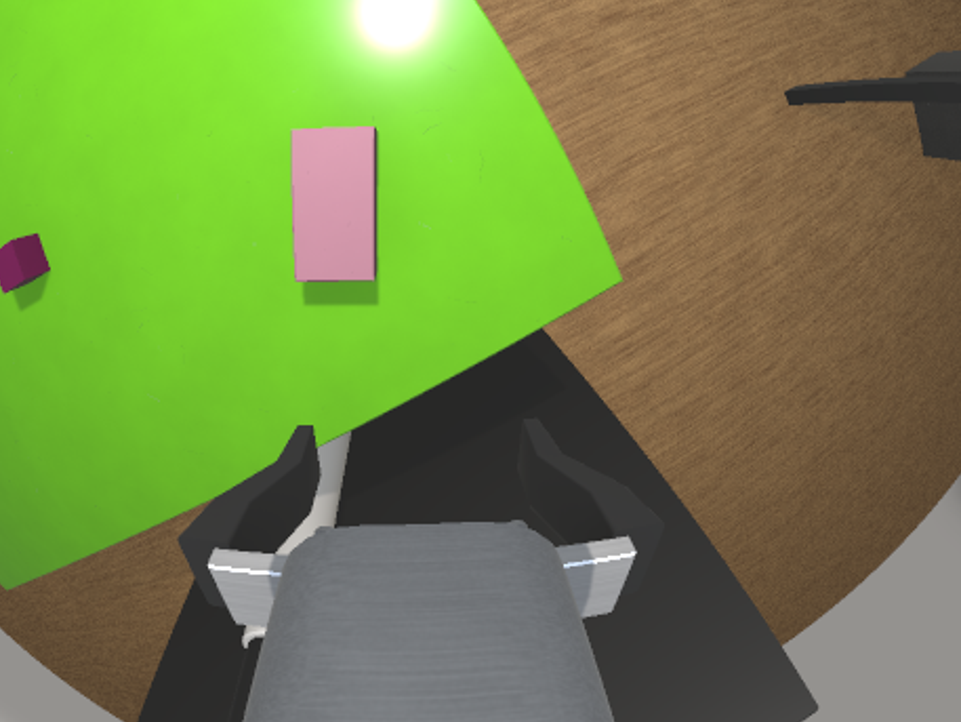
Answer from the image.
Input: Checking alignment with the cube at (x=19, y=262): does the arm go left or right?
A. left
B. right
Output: A
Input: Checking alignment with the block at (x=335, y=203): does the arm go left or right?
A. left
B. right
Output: A
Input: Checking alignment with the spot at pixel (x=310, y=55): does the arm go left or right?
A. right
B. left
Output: B
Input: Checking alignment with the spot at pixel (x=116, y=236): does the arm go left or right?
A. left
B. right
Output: A
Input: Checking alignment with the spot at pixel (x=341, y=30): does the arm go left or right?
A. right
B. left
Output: B
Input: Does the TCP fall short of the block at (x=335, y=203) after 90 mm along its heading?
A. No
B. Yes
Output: B
